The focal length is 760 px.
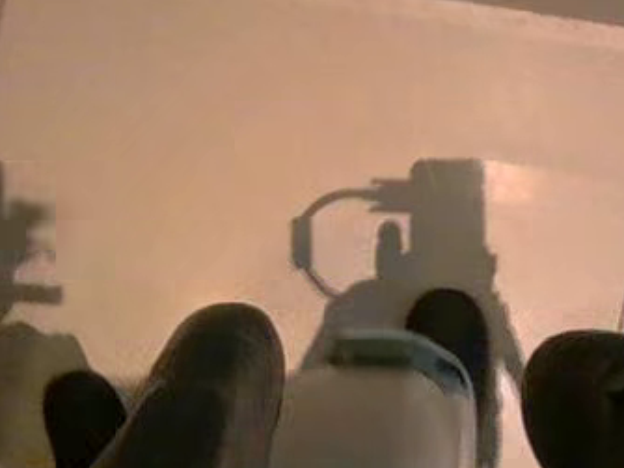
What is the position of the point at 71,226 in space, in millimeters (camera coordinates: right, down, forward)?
(-212, -5, 674)

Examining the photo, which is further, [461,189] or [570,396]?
[461,189]

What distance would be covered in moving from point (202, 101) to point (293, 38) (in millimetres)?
94

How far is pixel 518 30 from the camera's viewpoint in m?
0.609

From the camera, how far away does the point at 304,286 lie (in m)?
0.628

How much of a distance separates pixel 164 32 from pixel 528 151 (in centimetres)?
32.3

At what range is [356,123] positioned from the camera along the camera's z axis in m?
0.629

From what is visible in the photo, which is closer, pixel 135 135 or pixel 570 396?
pixel 570 396

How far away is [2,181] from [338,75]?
0.314m

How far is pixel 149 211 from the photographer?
66.0 cm

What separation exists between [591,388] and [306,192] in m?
0.554

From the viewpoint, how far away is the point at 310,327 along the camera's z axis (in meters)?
0.625

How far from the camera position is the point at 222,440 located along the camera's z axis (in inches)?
2.62

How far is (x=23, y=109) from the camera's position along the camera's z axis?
68.9cm

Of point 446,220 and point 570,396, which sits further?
point 446,220

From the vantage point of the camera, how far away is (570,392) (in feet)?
0.284

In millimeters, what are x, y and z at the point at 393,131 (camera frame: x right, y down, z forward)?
(66, -83, 622)

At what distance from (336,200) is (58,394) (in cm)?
29.5

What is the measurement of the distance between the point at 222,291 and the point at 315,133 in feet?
0.507

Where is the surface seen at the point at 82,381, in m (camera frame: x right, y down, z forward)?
(-0.200, 0.129, 0.654)

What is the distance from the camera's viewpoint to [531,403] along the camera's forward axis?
99 mm
